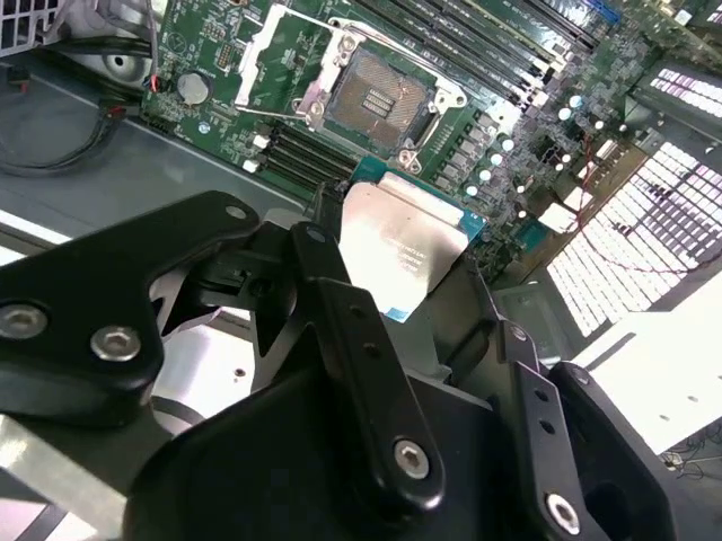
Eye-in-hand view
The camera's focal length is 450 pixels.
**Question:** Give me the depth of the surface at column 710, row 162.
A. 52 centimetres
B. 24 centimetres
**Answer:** B. 24 centimetres

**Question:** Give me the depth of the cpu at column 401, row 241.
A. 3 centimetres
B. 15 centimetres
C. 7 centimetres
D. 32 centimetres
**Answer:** B. 15 centimetres

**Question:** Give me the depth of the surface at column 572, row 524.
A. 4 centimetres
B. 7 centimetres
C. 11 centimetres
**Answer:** B. 7 centimetres

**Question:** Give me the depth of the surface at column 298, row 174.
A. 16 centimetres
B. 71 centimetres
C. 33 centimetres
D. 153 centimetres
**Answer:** C. 33 centimetres

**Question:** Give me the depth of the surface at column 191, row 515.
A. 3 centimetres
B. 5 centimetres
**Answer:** B. 5 centimetres

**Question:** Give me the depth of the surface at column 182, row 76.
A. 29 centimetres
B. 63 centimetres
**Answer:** A. 29 centimetres

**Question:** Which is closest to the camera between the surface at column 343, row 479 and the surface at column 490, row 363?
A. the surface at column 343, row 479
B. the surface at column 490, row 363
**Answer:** A. the surface at column 343, row 479

